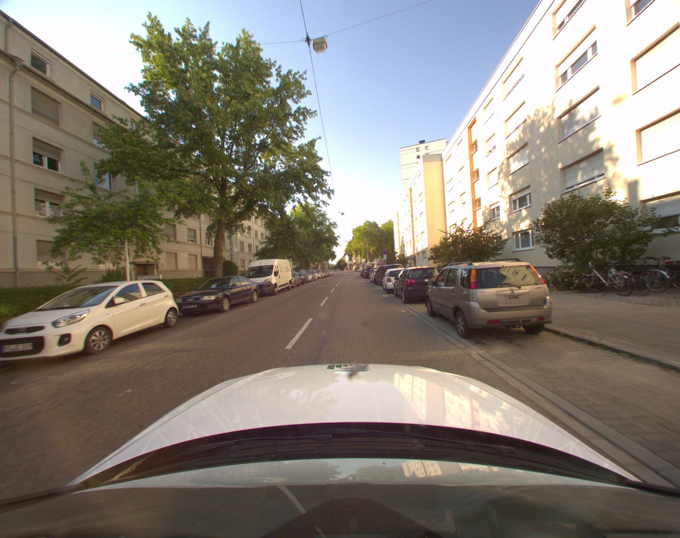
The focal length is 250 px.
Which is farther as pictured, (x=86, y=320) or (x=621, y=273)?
(x=621, y=273)

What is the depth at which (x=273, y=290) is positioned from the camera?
16033mm

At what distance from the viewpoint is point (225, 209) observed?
71.1ft

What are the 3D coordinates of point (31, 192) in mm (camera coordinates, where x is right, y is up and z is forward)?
(-18210, 4305, 14783)

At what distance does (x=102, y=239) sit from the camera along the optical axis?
10.4 metres

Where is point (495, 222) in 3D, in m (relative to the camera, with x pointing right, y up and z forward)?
(12.42, 3.68, 20.90)

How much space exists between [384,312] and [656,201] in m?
11.2

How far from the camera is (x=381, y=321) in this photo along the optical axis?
7.16 meters

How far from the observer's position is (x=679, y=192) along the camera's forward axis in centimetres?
888

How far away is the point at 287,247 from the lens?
1471 inches

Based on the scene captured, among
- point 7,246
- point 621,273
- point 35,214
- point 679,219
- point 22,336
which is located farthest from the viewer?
point 35,214

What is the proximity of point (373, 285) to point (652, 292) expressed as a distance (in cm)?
1582

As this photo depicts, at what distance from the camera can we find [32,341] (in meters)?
4.58

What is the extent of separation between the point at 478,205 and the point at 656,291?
60.8 feet

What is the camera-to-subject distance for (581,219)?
32.0 ft

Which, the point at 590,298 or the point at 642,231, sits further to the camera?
the point at 642,231

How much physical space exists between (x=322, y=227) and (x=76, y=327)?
5769cm

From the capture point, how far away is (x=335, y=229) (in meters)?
65.0

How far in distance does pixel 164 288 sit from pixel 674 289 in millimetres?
16083

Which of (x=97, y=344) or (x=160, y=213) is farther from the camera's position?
(x=160, y=213)

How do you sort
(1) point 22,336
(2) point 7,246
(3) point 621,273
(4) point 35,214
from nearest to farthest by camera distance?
(1) point 22,336 → (3) point 621,273 → (2) point 7,246 → (4) point 35,214

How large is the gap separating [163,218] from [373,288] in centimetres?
1358

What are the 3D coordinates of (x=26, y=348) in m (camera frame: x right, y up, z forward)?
(-5.85, -1.47, 4.68)
